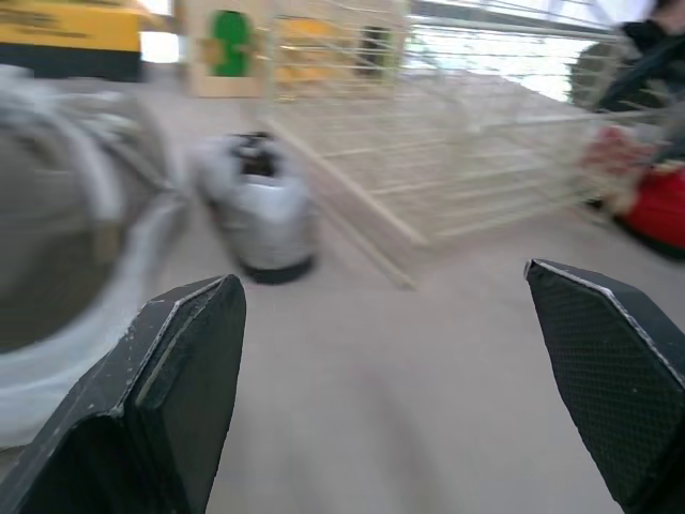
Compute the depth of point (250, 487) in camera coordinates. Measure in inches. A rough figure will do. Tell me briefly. The camera sees point (250, 487) at a depth of 6 in.
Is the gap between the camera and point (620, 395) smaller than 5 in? Yes
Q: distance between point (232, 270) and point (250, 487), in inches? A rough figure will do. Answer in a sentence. A straight line from point (232, 270) to point (250, 487) would be 5 in long.
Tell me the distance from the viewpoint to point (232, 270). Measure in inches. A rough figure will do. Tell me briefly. Point (232, 270) has a depth from the camera of 10 in.
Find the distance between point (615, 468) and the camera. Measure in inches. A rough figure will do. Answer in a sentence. From the viewpoint of this photo, point (615, 468) is 3 in away.
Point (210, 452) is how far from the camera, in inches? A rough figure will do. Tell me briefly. The image puts point (210, 452) at a depth of 3 in.
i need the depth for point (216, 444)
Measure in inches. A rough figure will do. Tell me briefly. The depth at point (216, 444) is 3 in.
